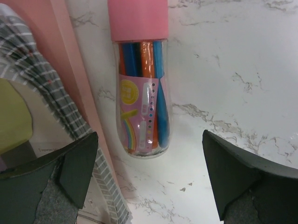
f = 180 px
fingers to the shelf leg at (69, 60) forward along the gripper's axis (inches): 2.2
the shelf leg at (69, 60) lateral side vs the fingertips: left
measured fingertip distance to the pen tube at (142, 93) (inches): 1.4
